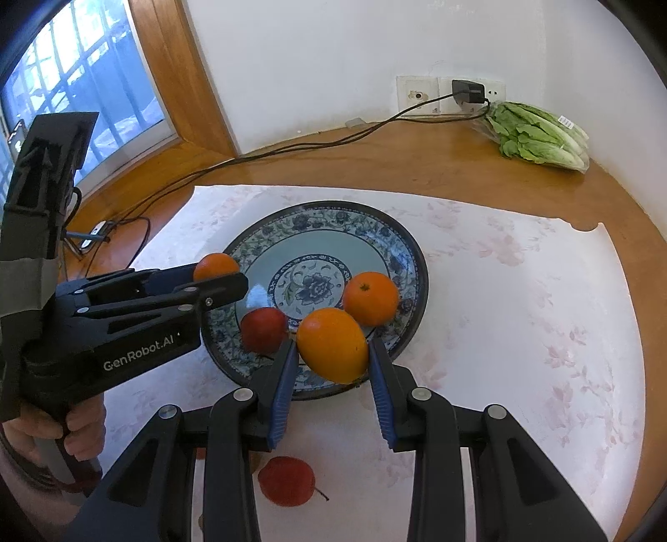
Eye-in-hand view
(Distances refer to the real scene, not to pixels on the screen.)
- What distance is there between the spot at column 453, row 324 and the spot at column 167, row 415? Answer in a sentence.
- From the spot at column 453, row 324 to the spot at column 167, row 415 it is 6.7 inches.
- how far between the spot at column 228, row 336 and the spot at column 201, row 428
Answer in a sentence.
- distance from the spot at column 228, row 336 to the spot at column 201, row 428 is roughly 4.7 inches
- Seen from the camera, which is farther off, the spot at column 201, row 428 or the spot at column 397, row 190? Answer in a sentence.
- Of the two, the spot at column 201, row 428 and the spot at column 397, row 190, the farther is the spot at column 397, row 190.
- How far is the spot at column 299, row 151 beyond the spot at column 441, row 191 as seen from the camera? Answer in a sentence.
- The range offset of the spot at column 299, row 151 beyond the spot at column 441, row 191 is 5.2 inches.
